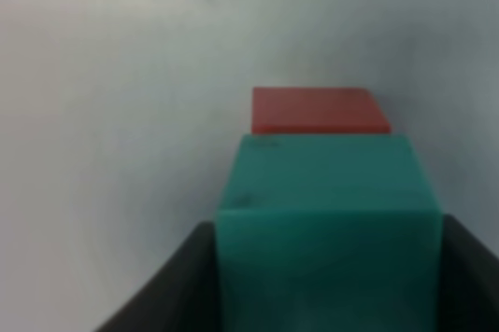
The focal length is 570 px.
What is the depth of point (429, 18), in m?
0.193
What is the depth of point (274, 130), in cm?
15.6
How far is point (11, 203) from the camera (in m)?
0.192
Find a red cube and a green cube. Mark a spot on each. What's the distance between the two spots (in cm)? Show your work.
Red cube: at (320, 111), depth ≈ 17.0 cm
Green cube: at (327, 211), depth ≈ 11.4 cm
Difference in the image plane ≈ 2.0 cm
Depth difference = 17.0 − 11.4 = 5.6 cm
Total distance = √(difference in the image plane² + depth difference²) = √(2.0² + 5.6²) = 5.9 cm
